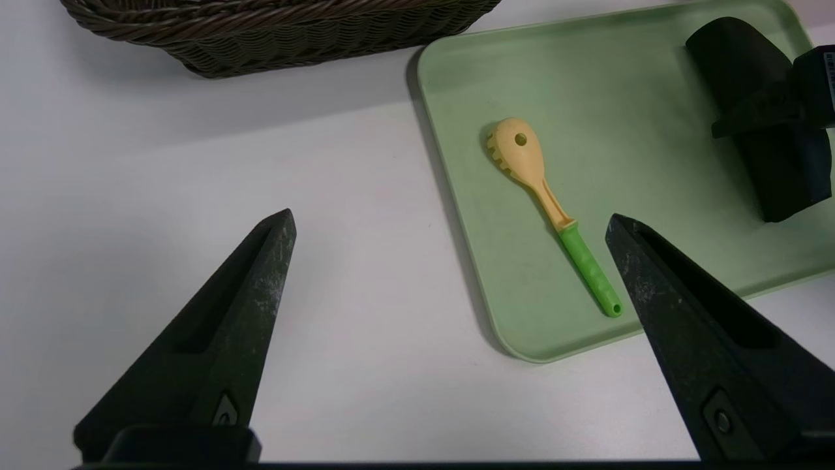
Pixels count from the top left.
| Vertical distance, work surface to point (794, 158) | 0.040 m. |
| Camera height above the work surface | 0.304 m. |
